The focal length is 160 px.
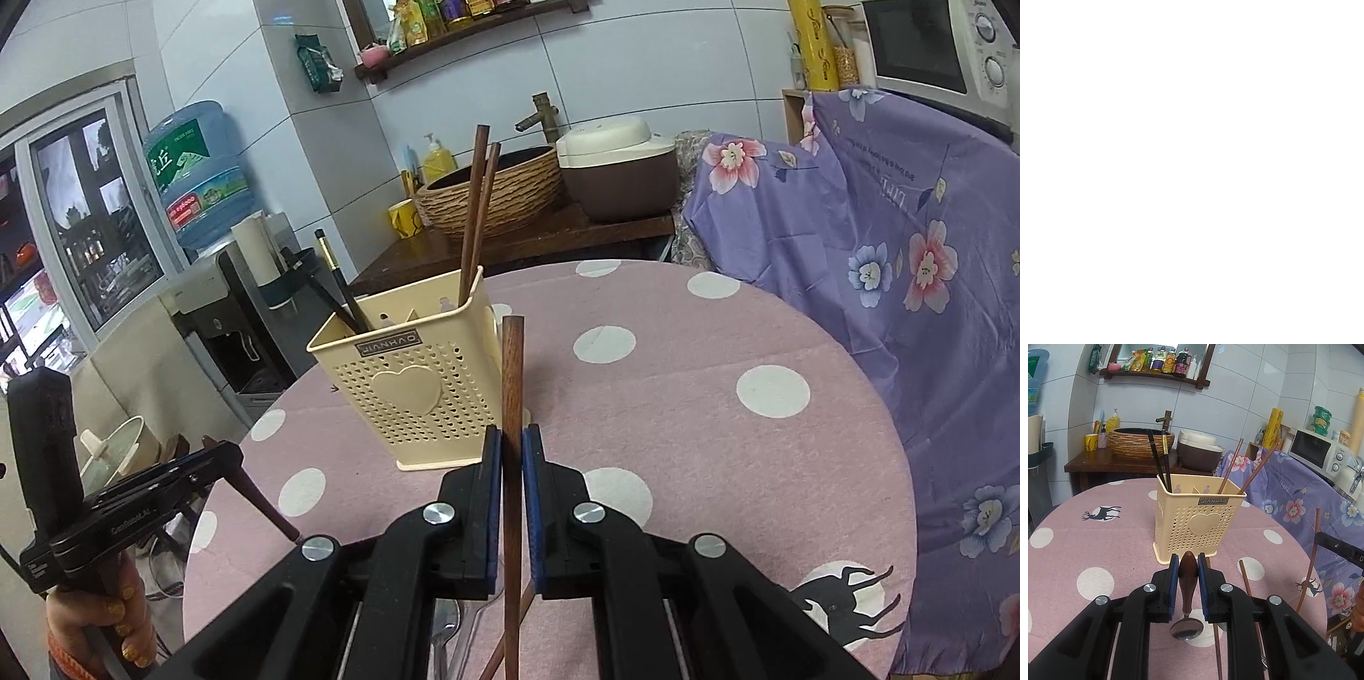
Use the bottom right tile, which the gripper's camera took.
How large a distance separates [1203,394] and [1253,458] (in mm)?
678

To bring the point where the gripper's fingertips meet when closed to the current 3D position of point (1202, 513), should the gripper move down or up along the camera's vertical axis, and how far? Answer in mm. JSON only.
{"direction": "up", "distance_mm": 37}

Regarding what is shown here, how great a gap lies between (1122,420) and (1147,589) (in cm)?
119.0

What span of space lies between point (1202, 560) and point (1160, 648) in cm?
17.2

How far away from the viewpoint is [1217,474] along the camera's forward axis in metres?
0.851

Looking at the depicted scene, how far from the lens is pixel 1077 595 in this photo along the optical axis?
17.8 cm

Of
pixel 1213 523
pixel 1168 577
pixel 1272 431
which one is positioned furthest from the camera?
pixel 1272 431

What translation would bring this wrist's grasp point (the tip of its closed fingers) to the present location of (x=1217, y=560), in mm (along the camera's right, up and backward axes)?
(54, -65, -203)

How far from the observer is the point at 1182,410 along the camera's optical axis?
3.240ft

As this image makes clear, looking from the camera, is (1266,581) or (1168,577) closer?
(1168,577)

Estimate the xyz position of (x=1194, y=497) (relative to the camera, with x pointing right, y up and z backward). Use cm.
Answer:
(-0.2, 2.0, -22.0)

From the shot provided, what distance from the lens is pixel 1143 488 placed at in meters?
0.522

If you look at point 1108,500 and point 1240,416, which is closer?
point 1108,500

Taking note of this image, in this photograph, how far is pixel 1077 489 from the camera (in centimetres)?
75.3

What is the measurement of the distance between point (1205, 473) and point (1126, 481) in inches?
16.69

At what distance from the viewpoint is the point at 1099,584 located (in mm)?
213

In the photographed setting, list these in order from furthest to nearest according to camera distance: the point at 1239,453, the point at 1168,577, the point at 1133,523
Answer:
the point at 1239,453 → the point at 1133,523 → the point at 1168,577

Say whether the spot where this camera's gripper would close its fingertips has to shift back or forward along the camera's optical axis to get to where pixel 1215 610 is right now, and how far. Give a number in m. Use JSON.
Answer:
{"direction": "back", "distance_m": 0.066}

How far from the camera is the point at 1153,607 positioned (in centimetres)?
6.4

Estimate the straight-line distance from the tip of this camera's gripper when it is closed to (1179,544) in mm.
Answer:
148

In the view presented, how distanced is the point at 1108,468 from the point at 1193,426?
0.732 metres

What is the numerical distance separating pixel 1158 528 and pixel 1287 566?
1.145 feet

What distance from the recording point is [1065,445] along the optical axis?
1.821 feet

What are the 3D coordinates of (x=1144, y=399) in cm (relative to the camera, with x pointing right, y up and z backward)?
(-34.9, 79.3, -86.1)

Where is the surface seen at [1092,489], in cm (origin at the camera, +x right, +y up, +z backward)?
(-34.3, 7.8, -44.0)

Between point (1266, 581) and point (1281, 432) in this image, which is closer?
point (1266, 581)

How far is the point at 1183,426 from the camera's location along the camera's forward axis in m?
1.064
